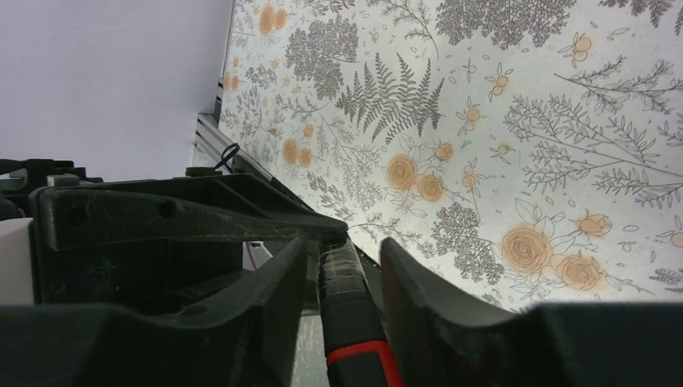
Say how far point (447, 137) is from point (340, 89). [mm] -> Close to 168 mm.
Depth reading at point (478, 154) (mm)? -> It's about 320 mm away.
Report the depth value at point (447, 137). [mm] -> Somewhere near 341 mm.
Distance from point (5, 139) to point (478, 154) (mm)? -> Roughly 760 mm in a straight line.
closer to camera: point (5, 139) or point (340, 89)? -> That would be point (340, 89).
